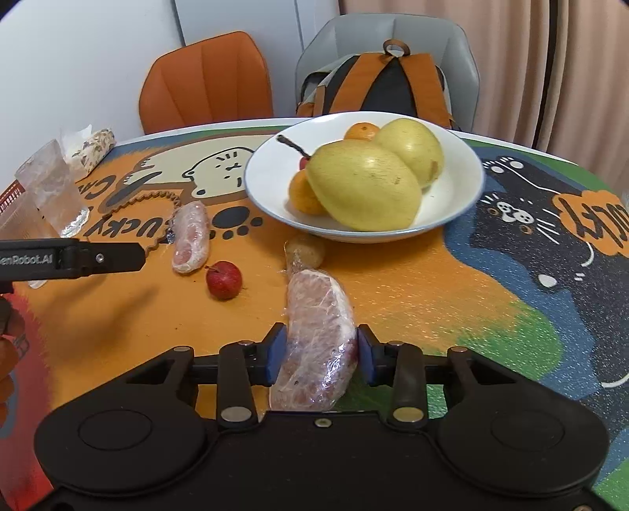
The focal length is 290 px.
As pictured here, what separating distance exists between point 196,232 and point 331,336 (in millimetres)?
157

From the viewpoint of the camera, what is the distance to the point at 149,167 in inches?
15.33

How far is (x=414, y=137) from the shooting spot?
0.20 m

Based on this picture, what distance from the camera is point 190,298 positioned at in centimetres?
20.9

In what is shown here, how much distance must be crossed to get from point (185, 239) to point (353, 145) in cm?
15.2

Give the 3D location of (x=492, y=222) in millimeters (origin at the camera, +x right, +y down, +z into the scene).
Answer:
(151, -32, 229)

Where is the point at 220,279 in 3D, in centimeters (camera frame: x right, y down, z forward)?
(-7.1, 1.4, 19.4)

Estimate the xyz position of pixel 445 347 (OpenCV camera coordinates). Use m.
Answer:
(0.075, 0.054, 0.162)

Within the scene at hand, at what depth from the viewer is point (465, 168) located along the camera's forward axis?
0.23m

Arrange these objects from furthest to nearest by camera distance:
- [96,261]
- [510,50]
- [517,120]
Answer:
[517,120] → [510,50] → [96,261]

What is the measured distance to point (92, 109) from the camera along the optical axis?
2.007ft

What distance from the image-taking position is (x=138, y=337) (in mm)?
188

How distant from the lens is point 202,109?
0.90 meters

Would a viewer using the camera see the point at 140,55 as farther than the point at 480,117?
No

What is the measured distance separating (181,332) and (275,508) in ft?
0.60

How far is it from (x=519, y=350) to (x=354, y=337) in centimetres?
11.9

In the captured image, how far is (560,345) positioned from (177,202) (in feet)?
1.24

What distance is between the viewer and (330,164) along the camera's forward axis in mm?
176

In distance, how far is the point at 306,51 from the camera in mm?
655

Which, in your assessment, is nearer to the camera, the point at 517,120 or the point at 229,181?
the point at 229,181

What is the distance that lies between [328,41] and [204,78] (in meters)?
0.49

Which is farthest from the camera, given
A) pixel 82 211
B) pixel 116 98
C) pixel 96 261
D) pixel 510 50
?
pixel 510 50

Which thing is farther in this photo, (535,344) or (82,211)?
(82,211)
